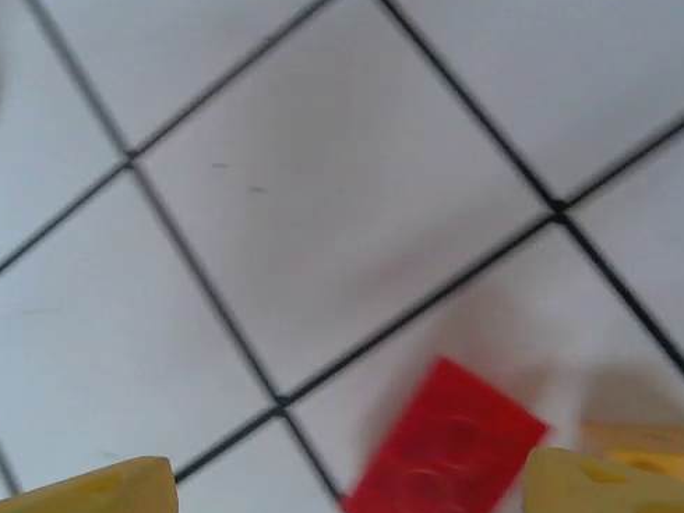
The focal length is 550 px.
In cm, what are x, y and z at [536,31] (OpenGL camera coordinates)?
(5.7, 6.6, -16.5)

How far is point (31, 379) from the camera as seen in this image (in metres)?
0.19

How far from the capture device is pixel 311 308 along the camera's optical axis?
169mm

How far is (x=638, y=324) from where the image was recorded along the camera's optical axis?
0.15 metres

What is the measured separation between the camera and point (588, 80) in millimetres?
159

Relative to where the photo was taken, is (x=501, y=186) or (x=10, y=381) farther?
(x=10, y=381)

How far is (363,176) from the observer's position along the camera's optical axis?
0.562 ft

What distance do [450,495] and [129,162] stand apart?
5.84 inches

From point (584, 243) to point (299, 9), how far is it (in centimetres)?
11.7

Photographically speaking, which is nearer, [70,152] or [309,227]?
[309,227]

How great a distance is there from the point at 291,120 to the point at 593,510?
144 millimetres

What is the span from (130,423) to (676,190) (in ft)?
0.59

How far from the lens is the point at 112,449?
0.587ft

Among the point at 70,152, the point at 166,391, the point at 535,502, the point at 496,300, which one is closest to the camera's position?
the point at 535,502

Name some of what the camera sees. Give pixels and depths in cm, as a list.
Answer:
- orange lego (656, 439): 12.7 cm
- red lego (447, 467): 13.2 cm

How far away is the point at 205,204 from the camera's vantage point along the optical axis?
183 millimetres

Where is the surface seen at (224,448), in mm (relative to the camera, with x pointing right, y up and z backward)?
(-37, -60, -170)

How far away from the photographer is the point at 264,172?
17.9 centimetres
